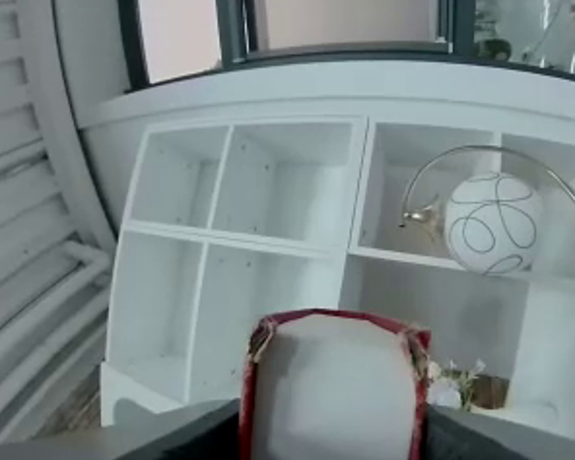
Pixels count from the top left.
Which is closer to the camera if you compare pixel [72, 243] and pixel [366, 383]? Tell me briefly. Weighing pixel [72, 243] against pixel [366, 383] for camera distance, the nearer is pixel [366, 383].
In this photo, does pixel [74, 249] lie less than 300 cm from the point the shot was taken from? yes
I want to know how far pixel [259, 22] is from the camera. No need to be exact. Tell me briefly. Pixel [259, 22] lies at roughly 128 cm from the camera.
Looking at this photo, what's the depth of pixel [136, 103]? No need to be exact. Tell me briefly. Pixel [136, 103] has a depth from the camera of 128 cm.
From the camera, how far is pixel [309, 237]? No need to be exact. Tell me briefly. From where the picture was taken, pixel [309, 237] is about 93 cm away.
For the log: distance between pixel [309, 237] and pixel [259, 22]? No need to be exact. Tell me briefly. The direct distance between pixel [309, 237] and pixel [259, 22] works out to 110 cm.
